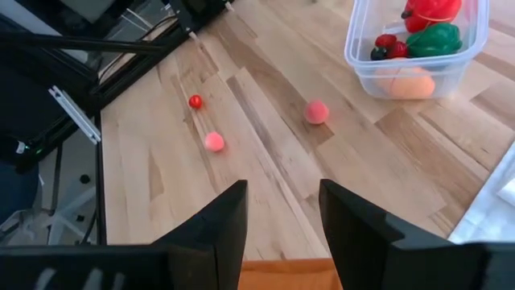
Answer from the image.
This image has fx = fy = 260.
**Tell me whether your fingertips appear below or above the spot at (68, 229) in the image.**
above

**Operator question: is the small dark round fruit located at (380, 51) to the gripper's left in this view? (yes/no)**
no

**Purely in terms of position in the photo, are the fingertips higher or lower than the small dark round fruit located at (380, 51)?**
lower

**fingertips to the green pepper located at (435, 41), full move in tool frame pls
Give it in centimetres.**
right 18.0 cm / up 6.2 cm / forward 21.5 cm

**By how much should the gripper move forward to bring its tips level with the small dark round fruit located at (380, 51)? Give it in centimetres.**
26.5 cm

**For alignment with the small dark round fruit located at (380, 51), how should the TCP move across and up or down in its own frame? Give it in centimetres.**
right 14.1 cm / up 5.1 cm

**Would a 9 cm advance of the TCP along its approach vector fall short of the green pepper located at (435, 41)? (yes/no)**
yes

